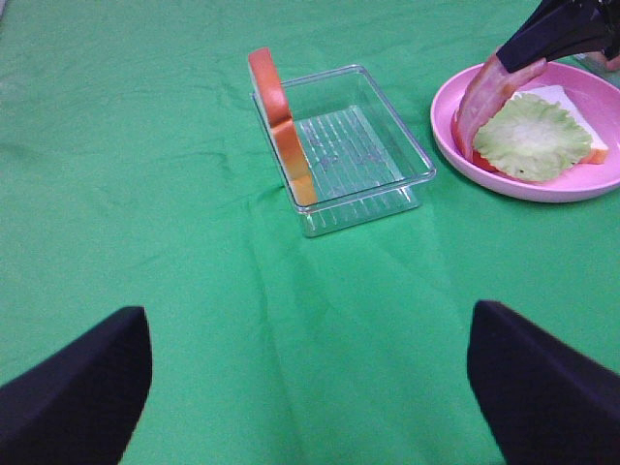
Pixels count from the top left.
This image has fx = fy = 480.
Prompt: From the wrist camera's point of view, how high or low is the bacon strip at (491, 87) relative to the gripper's aim? Reply in plain English.
Response: The bacon strip at (491, 87) is 23 millimeters up.

Prompt: Tell me the sideways distance I'd have to cover to line up with the bacon strip at (491, 87). Reply in plain English.
Response: Close to 169 millimeters to the right.

